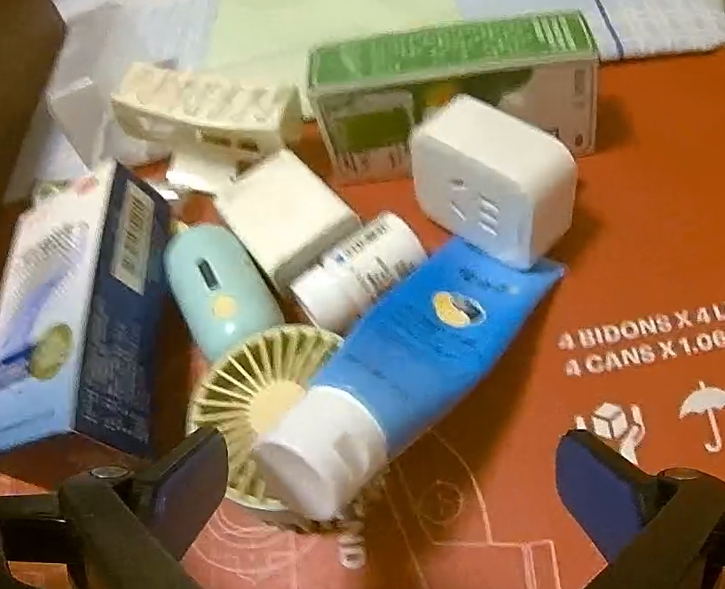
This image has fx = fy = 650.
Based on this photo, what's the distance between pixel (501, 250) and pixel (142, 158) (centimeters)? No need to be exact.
19 centimeters.
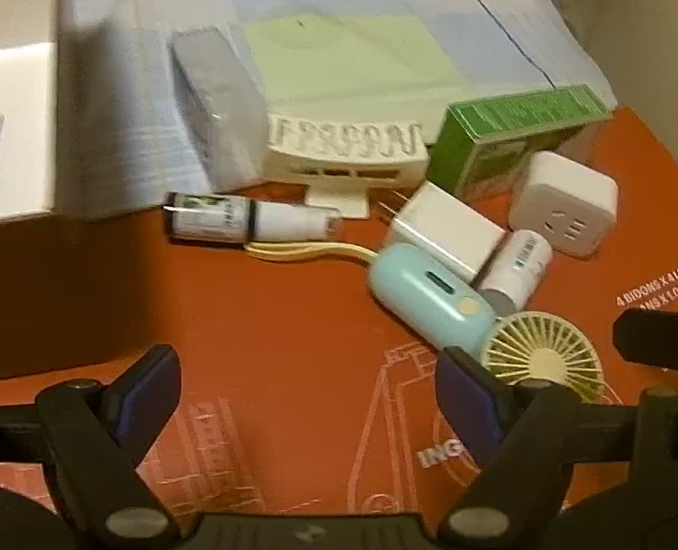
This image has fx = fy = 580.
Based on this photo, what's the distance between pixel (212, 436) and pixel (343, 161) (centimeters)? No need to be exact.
15 centimeters.
